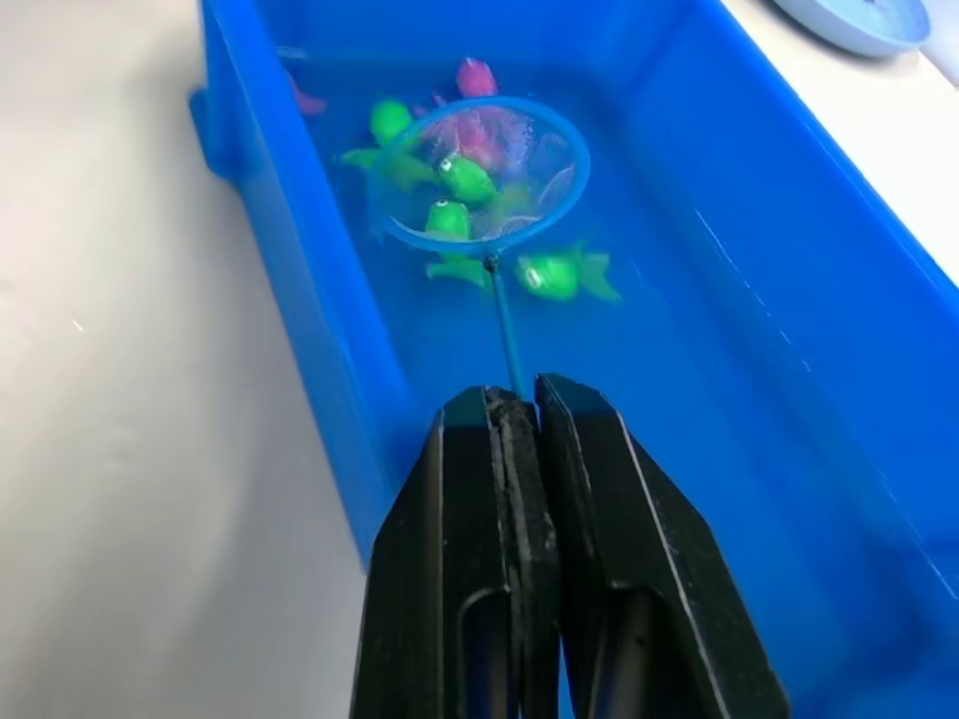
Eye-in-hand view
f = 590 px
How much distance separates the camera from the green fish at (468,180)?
19.9 cm
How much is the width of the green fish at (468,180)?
1.3 cm
